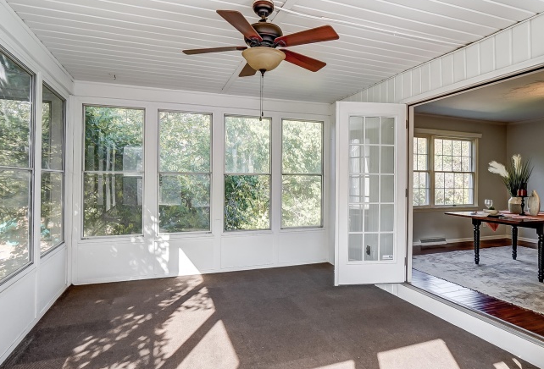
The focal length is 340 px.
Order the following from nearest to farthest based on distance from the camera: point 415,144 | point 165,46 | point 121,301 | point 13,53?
point 13,53 → point 165,46 → point 121,301 → point 415,144

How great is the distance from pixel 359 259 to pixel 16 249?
3516 mm

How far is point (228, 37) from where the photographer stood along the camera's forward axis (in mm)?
3055

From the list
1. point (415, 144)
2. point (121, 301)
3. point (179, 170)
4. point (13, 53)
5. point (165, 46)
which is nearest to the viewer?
point (13, 53)

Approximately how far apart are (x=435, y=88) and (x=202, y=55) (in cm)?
249

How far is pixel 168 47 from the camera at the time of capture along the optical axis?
10.9 ft

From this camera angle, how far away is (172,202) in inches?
193

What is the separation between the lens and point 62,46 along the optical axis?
335cm

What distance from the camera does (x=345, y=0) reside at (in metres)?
2.43

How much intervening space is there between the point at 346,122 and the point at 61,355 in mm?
3592

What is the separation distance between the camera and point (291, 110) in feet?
17.8

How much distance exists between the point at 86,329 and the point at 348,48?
3623 mm

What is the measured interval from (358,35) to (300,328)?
2.73 metres

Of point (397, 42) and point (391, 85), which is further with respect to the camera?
point (391, 85)

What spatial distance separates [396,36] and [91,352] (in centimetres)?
371

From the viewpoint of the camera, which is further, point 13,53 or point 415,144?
point 415,144

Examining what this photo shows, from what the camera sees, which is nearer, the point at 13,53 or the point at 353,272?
the point at 13,53

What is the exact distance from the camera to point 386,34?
2975 millimetres

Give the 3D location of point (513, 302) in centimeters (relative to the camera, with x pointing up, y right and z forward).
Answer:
(-123, 251, 347)

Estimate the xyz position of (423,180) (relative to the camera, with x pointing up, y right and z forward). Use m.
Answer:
(0.08, 3.11, 6.86)

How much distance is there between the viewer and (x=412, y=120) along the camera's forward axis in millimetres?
4120

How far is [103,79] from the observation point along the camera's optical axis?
4370 millimetres

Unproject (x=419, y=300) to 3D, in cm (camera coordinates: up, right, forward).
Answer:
(-126, 162, 369)
